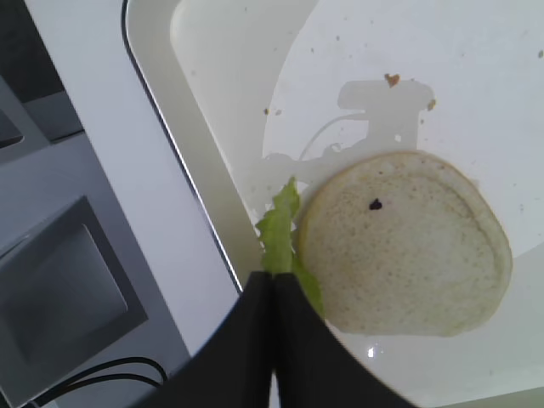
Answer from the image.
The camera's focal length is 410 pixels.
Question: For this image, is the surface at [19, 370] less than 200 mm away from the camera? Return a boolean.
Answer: false

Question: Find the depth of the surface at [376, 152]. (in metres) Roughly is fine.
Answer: Somewhere near 0.19 m.

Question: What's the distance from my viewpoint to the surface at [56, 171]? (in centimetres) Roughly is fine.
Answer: The surface at [56, 171] sits about 45 cm away.

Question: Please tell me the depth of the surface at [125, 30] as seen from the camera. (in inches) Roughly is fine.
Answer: Somewhere near 7 in.

